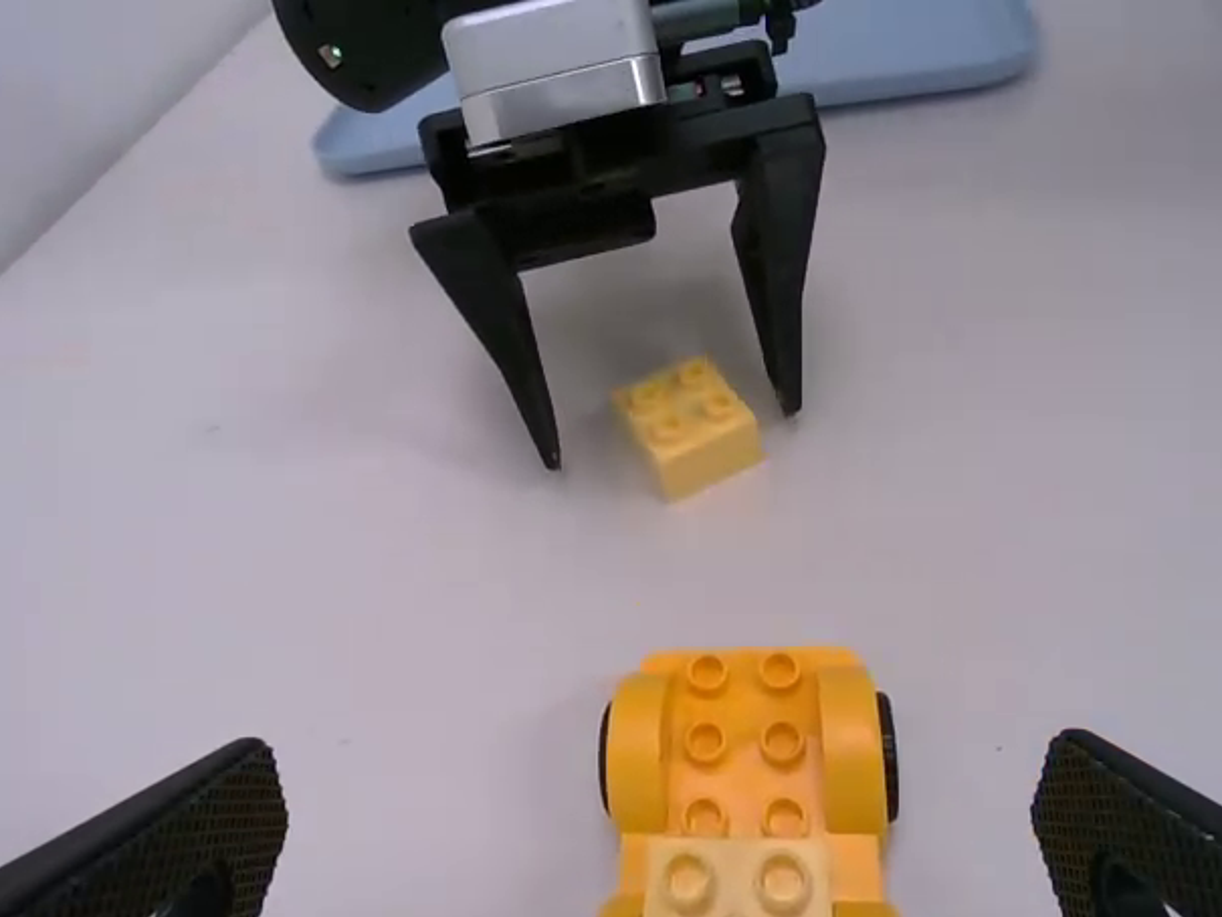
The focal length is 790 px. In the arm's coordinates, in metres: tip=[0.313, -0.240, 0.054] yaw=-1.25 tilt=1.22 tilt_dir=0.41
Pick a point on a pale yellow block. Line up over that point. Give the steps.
Pale yellow block: at (734, 903)
Where the gripper would land: (734, 902)
Gap right in the picture ≈ 0.000 m
Gap up in the picture ≈ 0.000 m
Picture right, in the arm's axes = (cos(yaw), sin(yaw)) = (cos(-1.25), sin(-1.25)) = (0.315, -0.949)
Picture up, in the arm's axes = (-sin(yaw), cos(yaw)) = (0.949, 0.315)
Move = gap right × picture right + gap up × picture up = 0.000 × (0.315, -0.949) + 0.000 × (0.949, 0.315) = (0.000, 0.000) m
Target = tip + move = (0.313, -0.240) + (0.000, 0.000) = (0.313, -0.240) m
Distance to move = √(0.000² + 0.000²) = 0.000 m
Lined up before the move (within 0.02 m)? 0.000 < 0.02, so yes
